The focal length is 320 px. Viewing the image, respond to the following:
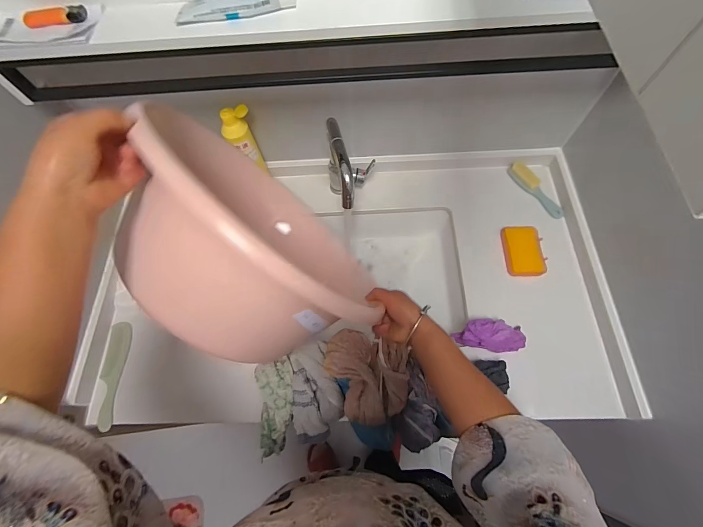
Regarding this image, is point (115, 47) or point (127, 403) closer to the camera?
point (115, 47)

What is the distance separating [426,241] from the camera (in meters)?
0.837

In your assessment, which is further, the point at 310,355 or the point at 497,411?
the point at 310,355

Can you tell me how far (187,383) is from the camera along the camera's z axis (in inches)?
30.68

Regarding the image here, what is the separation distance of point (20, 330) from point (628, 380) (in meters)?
0.831

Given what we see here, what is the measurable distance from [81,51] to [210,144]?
0.629ft

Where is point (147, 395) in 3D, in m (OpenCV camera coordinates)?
(-0.446, 0.290, 0.706)

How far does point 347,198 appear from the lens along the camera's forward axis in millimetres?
561

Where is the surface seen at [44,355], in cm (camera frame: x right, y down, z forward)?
(-26.2, 7.8, 27.6)

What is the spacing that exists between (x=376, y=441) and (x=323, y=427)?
0.094 meters

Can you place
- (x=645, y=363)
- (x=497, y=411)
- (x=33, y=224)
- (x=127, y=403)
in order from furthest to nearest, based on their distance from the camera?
(x=127, y=403)
(x=645, y=363)
(x=497, y=411)
(x=33, y=224)

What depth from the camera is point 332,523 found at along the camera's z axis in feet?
0.933

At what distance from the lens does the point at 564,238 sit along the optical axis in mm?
710

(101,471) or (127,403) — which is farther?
(127,403)

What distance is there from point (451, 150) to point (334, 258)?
394 millimetres

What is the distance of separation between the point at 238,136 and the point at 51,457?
0.573 metres

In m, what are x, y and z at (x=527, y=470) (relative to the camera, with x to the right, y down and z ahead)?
(0.184, 0.215, 0.335)

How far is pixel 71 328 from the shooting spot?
0.301 metres

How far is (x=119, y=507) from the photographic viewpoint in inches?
10.82

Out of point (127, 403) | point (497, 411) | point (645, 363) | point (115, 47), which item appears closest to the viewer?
point (497, 411)

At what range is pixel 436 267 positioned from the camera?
0.809 metres

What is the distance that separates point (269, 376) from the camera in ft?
1.927

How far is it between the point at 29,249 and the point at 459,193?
802 millimetres
